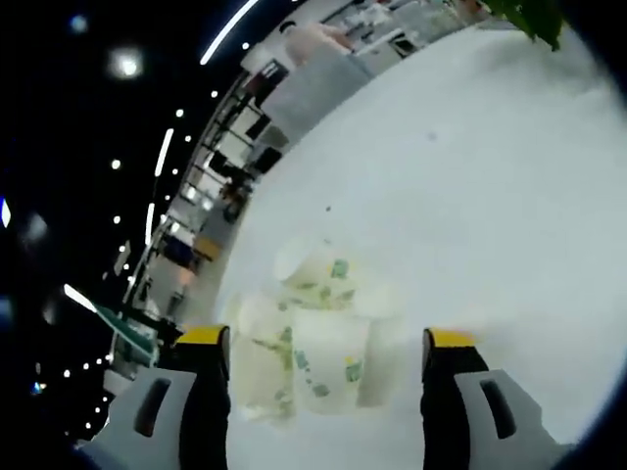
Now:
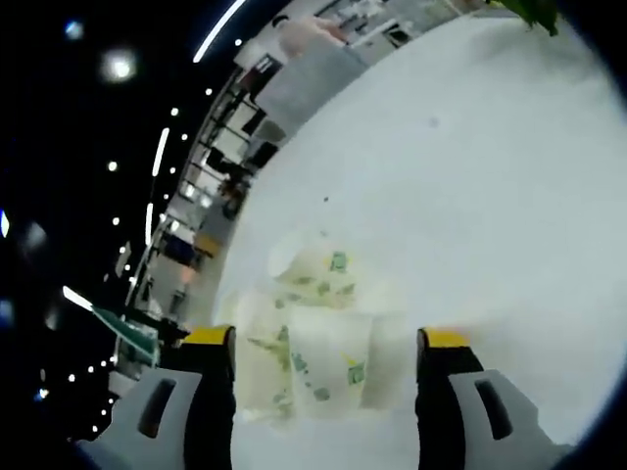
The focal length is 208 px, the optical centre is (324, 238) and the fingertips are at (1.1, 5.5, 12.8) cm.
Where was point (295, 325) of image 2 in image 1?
[299, 326]
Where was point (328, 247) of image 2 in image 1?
[331, 254]
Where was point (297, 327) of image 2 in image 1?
[301, 328]
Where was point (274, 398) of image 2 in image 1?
[276, 395]
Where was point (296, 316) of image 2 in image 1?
[300, 318]
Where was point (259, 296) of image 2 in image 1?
[264, 299]
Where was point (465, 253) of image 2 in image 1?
[461, 261]
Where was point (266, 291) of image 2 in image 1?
[272, 294]
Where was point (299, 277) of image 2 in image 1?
[303, 282]
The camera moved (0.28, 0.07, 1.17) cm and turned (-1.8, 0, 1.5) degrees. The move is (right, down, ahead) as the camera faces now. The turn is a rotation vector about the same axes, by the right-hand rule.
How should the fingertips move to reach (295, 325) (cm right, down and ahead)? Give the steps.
Same point in image 1: (299, 326)
Lens distortion: small
With the camera's turn undone = (299, 326) rotated by (1.8, 0, -1.5) degrees = (302, 319)
Shift in x = 302 - 295 = 7 px, too small to triangulate
Estimated depth: about 14.0 cm
Right of the camera: about -2.1 cm
Down from the camera: about 6.3 cm
From the fingertips = (right, down, depth) - fingertips = (-2.1, 6.3, 14.0) - (1.1, 5.5, 12.8) = (-3.2, 0.8, 1.2) cm
Between the fingers? maybe
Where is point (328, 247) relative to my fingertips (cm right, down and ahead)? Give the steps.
Same point in image 1: (331, 254)
Lens distortion: small
With the camera's turn undone = (331, 254) rotated by (1.8, 0, -1.5) degrees = (331, 247)
Shift in x = 331 - 328 = 3 px, too small to triangulate
Estimated depth: about 16.8 cm
Right of the camera = (x - centre x) * depth / focal length = (328 - 324) * 16.8 / 208 = 0.3 cm
Down from the camera = (y - centre y) * depth / focal length = (247 - 238) * 16.8 / 208 = 0.7 cm
From the fingertips = (right, down, depth) - fingertips = (0.3, 0.7, 16.8) - (1.1, 5.5, 12.8) = (-0.8, -4.8, 4.0) cm
Between the fingers? no
